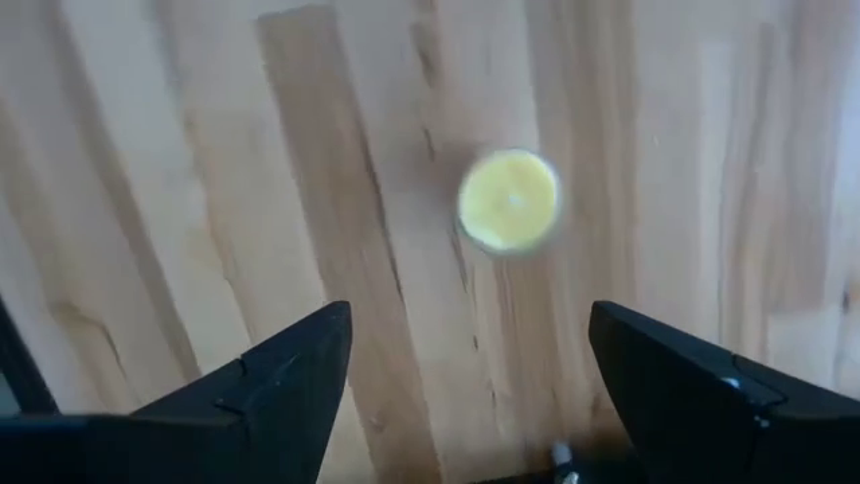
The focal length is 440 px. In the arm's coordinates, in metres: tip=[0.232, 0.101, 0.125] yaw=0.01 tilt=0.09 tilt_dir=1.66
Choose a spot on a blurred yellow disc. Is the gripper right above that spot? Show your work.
Blurred yellow disc: at (508, 202)
Spot straight below the gripper: (462, 223)
Error right in the image ~ 0.022 m
Error up in the image ~ 0.010 m
Image right, in the arm's axes = (cos(yaw), sin(yaw)) = (cos(0.01), sin(0.01)) = (1.000, 0.010)
Image up, in the arm's axes = (-sin(yaw), cos(yaw)) = (-0.010, 1.000)
Move = error right * image right + error up * image up = 0.022 * (1.000, 0.010) + 0.010 * (-0.010, 1.000) = (0.022, 0.010) m
New position = tip + move = (0.232, 0.101) + (0.022, 0.010) = (0.254, 0.111) m
Distance to move = sqrt(0.022**2 + 0.010**2) = 0.024 m
Lined up (within 0.02 m)? 0.024 >= 0.02, so no
